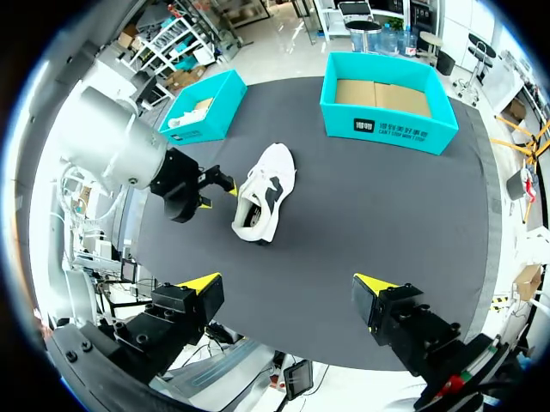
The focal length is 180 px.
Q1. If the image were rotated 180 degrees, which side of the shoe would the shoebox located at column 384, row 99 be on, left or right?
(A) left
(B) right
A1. (A)

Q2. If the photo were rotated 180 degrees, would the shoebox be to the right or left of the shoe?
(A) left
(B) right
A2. (A)

